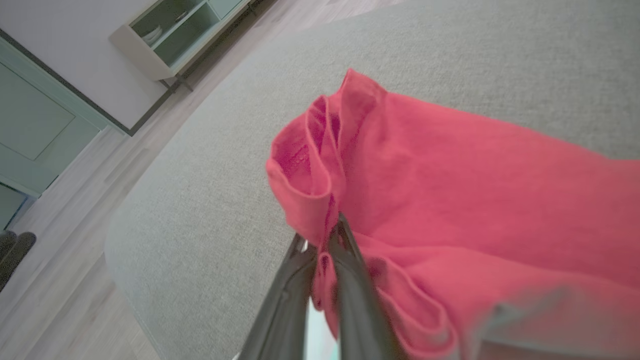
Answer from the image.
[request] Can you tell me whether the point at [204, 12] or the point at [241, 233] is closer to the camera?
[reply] The point at [241, 233].
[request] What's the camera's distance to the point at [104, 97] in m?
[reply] Around 1.75 metres.
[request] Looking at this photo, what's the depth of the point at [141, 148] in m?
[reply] Around 1.64 metres.
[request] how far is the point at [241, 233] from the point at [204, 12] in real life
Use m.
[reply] Around 2.19 metres.
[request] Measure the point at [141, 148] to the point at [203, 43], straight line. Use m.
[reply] Around 0.85 metres.
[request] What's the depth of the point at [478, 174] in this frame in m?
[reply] Around 0.12 metres.
